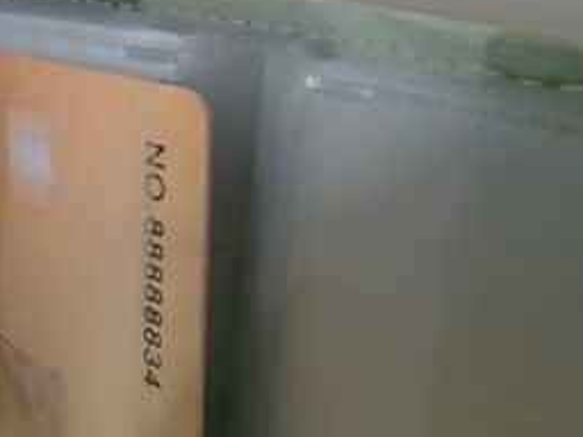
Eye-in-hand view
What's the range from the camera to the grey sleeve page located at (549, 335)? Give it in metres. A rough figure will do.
The camera is separated from the grey sleeve page located at (549, 335) by 0.07m.
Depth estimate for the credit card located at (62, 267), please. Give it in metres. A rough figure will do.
The range from the camera to the credit card located at (62, 267) is 0.10m.
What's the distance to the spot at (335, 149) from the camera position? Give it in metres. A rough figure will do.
The image puts the spot at (335, 149) at a depth of 0.08m.
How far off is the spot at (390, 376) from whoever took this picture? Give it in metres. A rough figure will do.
The range from the camera to the spot at (390, 376) is 0.08m.
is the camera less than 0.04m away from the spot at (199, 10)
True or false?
false
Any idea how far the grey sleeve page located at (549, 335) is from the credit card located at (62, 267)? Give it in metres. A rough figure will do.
The vector from the grey sleeve page located at (549, 335) to the credit card located at (62, 267) has a length of 0.06m.
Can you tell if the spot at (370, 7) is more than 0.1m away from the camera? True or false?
false
